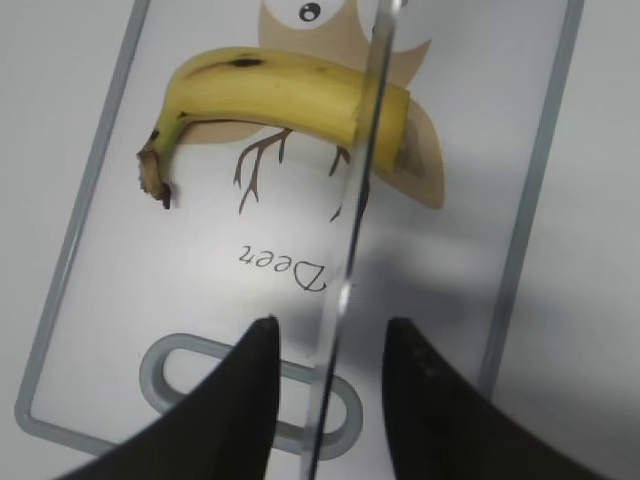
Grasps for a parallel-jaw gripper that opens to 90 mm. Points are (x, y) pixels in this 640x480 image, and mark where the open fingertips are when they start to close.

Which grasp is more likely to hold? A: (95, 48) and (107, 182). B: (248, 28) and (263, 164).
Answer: B

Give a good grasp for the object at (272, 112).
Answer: [[256, 34], [277, 160]]

